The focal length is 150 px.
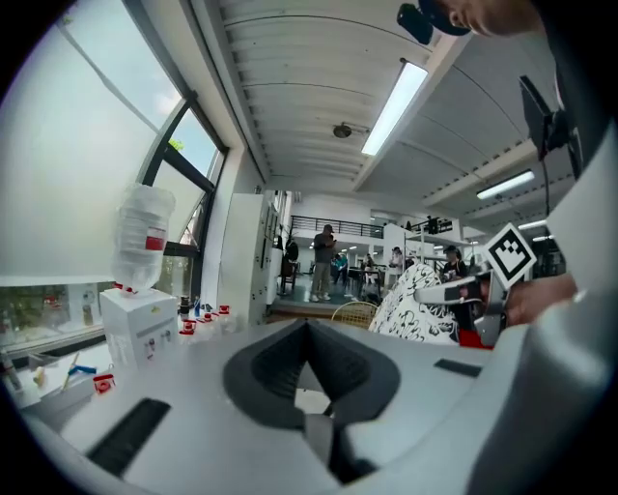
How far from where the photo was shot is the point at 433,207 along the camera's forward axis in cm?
292.7

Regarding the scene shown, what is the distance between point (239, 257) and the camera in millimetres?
1517

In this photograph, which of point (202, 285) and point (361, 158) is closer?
point (202, 285)

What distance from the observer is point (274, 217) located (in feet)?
7.475

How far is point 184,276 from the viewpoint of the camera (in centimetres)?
140.1

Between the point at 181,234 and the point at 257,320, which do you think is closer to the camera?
the point at 181,234

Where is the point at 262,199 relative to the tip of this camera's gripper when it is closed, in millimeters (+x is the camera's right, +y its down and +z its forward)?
(-541, -604, 1487)

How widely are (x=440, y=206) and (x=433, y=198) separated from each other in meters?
0.638

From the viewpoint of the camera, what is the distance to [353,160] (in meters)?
2.137

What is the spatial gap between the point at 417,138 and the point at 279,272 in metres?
3.055

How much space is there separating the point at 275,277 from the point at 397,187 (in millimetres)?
3052

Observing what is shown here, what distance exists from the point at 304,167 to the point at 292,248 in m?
1.707

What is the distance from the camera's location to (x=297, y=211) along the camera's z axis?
5.119m

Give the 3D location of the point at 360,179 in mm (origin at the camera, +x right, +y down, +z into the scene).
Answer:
(921, -1204, 2365)

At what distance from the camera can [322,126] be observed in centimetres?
154.7

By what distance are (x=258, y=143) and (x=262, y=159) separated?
1.160 ft

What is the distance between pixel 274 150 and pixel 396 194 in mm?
2685

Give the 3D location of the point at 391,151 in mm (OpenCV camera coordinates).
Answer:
(1239, -1435, 1776)

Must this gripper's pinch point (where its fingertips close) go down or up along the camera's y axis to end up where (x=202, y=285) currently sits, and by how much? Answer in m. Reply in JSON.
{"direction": "down", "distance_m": 0.393}

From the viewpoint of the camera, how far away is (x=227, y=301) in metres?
1.457

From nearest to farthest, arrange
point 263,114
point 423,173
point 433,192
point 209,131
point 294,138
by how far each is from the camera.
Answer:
point 209,131 < point 263,114 < point 294,138 < point 423,173 < point 433,192

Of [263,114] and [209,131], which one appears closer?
[209,131]

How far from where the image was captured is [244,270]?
1.507 meters

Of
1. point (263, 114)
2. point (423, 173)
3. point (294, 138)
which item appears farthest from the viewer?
point (423, 173)

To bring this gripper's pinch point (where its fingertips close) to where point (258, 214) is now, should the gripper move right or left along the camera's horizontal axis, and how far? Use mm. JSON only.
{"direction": "left", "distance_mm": 573}

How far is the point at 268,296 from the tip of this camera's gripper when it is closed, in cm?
242.4

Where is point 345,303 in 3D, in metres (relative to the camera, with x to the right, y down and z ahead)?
(0.771, 1.173, 2.910)
